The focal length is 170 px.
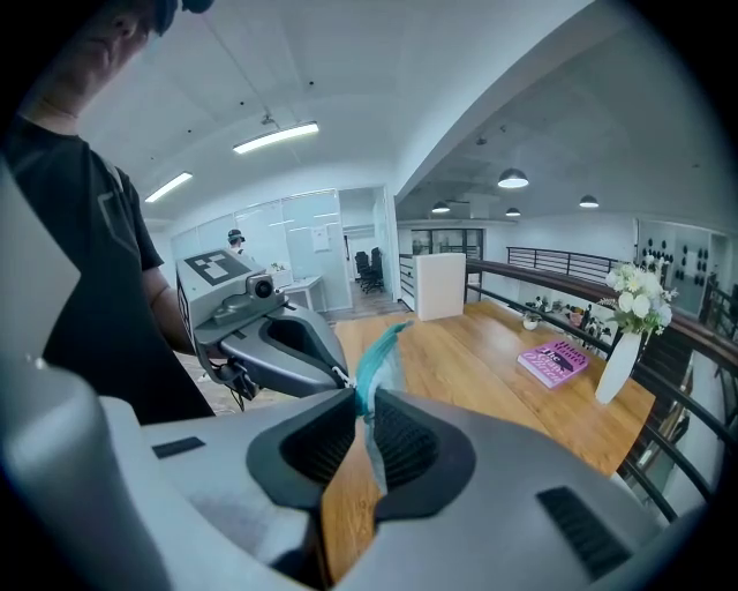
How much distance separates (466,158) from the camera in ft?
9.827

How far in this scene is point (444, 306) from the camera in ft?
2.778

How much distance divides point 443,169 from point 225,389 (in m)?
5.950

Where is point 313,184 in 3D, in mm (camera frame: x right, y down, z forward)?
(-1014, -2191, 2752)

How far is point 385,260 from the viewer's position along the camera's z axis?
391.1 cm

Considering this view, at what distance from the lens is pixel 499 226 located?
5208 mm

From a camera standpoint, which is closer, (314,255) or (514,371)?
(514,371)

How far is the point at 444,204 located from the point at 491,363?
5.146 m

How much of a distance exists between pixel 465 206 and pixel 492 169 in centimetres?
131.4

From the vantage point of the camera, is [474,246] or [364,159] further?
[474,246]

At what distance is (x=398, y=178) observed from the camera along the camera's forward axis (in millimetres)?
2615

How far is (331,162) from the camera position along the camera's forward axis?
2.624m

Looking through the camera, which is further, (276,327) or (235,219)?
(235,219)

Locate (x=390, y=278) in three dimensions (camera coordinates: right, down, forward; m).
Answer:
(0.471, -0.534, 3.704)

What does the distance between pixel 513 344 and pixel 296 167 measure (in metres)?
3.849

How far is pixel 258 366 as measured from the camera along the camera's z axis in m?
0.110

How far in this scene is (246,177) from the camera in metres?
2.541

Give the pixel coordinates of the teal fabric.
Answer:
[375, 364]
